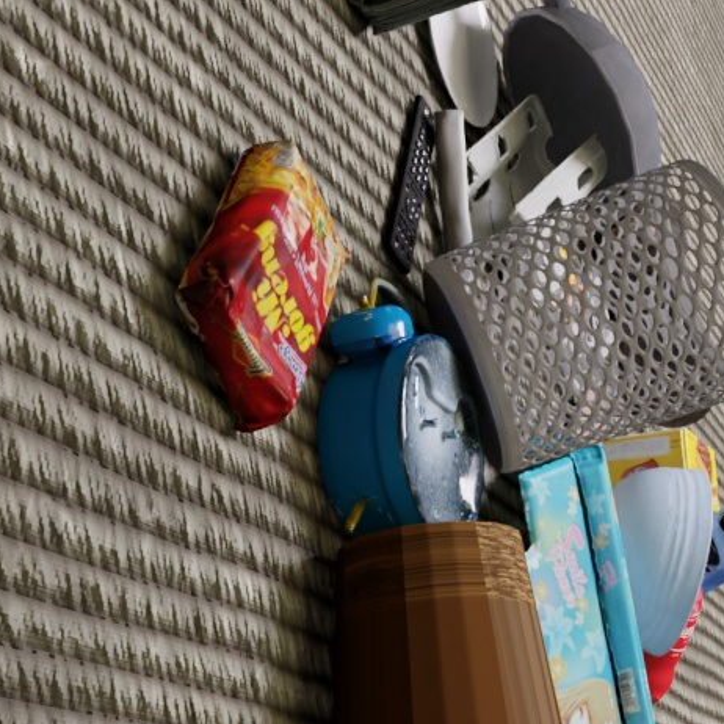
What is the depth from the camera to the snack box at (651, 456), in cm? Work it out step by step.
Edges: (603, 444), (718, 473)
True size parallel to the image plane ≈ 10.7 cm
Apparent size = sqrt((718 - 603)^2 + (473 - 444)^2) = 119 px
Focal length ≈ 1440 px
Depth = focal length * true size / apparent size = 1440 * 10.7 / 119 = 129.5 cm
